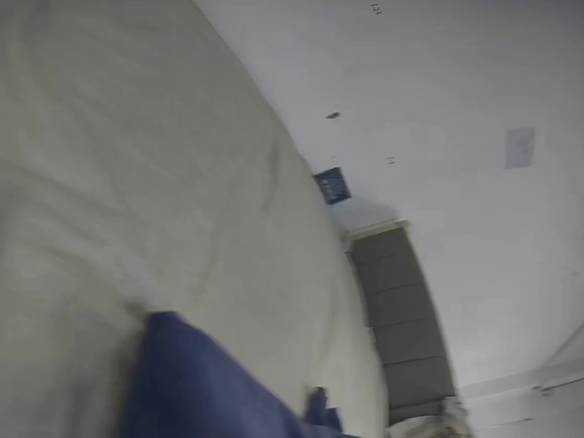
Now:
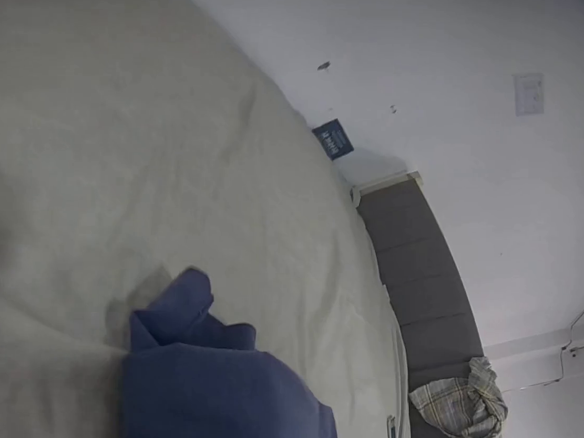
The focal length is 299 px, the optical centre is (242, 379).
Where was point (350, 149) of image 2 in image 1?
[347, 196]
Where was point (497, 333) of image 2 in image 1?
[471, 374]
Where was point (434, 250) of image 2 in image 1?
[417, 296]
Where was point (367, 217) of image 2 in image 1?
[358, 262]
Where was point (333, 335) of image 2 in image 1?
[329, 372]
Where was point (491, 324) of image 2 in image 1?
[466, 366]
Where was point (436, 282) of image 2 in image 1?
[416, 326]
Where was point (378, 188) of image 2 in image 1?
[368, 234]
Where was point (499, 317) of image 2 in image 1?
[474, 359]
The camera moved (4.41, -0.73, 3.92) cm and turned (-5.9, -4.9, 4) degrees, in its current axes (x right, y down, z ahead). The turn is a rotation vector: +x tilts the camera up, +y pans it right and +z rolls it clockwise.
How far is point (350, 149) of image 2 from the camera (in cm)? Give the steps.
Match in image 1: (347, 196)
Lens distortion: too large to triangulate
Estimated depth ≈ 89.7 cm
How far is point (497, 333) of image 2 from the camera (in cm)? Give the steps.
Match in image 1: (471, 374)
Lens distortion: too large to triangulate
Estimated depth ≈ 286.1 cm
